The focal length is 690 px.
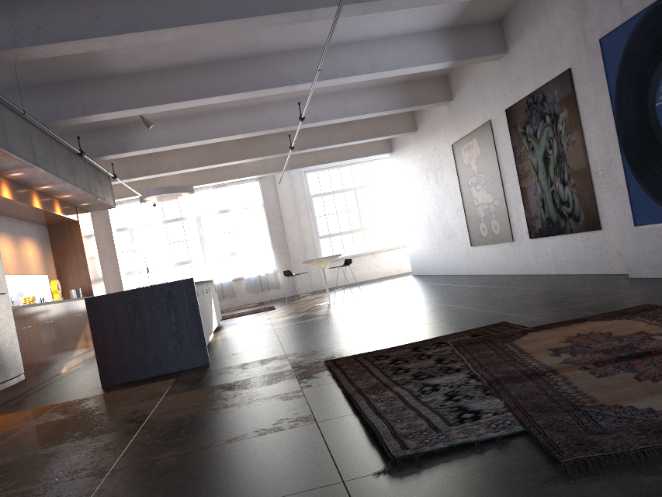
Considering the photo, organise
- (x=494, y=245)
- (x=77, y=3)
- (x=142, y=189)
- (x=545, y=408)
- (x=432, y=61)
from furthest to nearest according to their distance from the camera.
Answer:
(x=142, y=189) > (x=494, y=245) > (x=432, y=61) > (x=77, y=3) > (x=545, y=408)

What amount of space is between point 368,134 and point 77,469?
42.9 ft

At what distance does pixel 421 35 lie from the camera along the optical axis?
33.9ft

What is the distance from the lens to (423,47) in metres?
10.3

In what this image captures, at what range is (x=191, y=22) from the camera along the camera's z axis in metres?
7.08

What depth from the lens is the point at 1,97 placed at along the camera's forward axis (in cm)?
766

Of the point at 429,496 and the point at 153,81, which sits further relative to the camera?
the point at 153,81

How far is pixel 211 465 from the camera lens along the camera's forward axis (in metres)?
3.33

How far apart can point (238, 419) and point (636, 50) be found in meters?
5.47

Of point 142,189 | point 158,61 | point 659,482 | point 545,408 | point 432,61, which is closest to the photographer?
point 659,482

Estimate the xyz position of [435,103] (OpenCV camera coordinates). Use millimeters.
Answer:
(2045, -2825, 13381)

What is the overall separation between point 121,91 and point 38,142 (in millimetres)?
1362

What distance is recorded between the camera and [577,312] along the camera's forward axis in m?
5.90

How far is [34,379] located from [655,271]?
7561mm

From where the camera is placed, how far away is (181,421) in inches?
181

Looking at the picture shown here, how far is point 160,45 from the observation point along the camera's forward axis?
29.3ft

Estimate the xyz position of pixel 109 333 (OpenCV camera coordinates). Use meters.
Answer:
(-2.35, 0.90, 7.41)

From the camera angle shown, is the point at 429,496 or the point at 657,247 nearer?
the point at 429,496

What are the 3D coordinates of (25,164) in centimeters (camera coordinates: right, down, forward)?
(-371, -102, 857)

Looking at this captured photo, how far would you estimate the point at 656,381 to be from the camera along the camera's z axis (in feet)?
10.1

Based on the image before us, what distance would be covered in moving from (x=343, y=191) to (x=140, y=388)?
15.8 m

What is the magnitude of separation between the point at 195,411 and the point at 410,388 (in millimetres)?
1684

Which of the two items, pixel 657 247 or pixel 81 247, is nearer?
pixel 657 247
